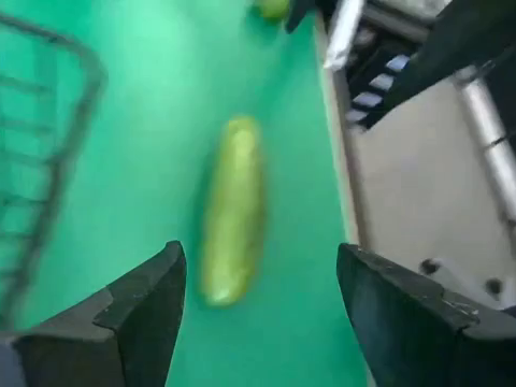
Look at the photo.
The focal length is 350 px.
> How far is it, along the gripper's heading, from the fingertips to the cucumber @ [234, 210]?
That'd be 13.8 centimetres.
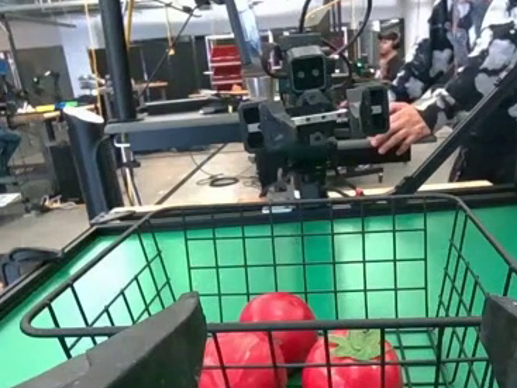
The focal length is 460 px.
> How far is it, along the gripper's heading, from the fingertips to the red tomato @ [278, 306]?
That'd be 23.3 centimetres.
